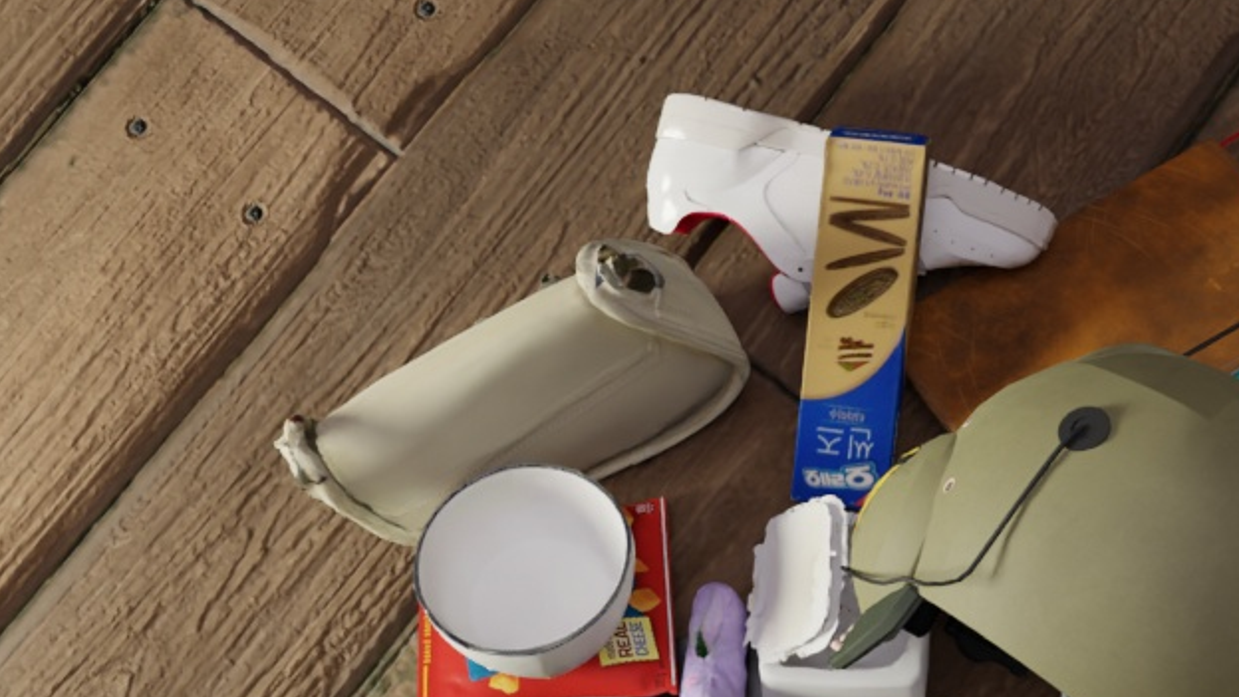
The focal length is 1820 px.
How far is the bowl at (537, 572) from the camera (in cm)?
97.8
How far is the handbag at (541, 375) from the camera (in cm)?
100.1
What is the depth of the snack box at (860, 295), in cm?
101.0
